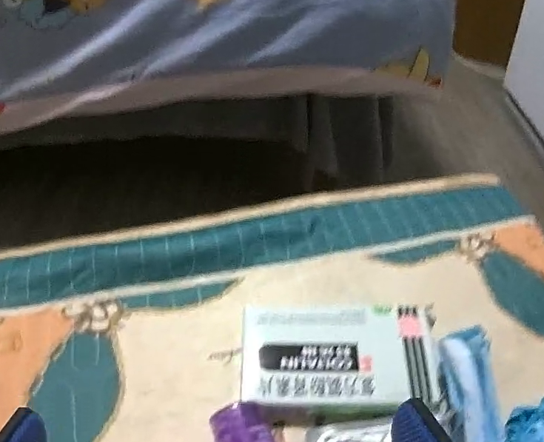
Prompt: So which is further, the spot at pixel (508, 5) or the spot at pixel (374, 15)? Reply in plain English.
Response: Farther: the spot at pixel (508, 5)

Prompt: For the log: distance between the spot at pixel (374, 15) and the spot at pixel (381, 195)? Use centimeters. Reply in plain English.
Response: Somewhere around 19.1 centimeters.

Prompt: In terms of distance from the camera, by what margin does the spot at pixel (381, 195) exceed the spot at pixel (451, 421)? Use centimeters. Reply in plain English.
Response: I'd say 17.2 centimeters.

Prompt: How long would a straight line from the spot at pixel (508, 5) to the spot at pixel (456, 315) be? Use centimeters. Reply in plain English.
Response: Close to 132.8 centimeters.

Prompt: Which is nearer to the camera, would you say: the spot at pixel (528, 402) or the spot at pixel (456, 315)? Reply in plain English.
Response: The spot at pixel (528, 402) sits closer.

Prompt: Let me know the depth of the spot at pixel (66, 295). Use centimeters. Reply in plain English.
Response: 31.3 centimeters or so.

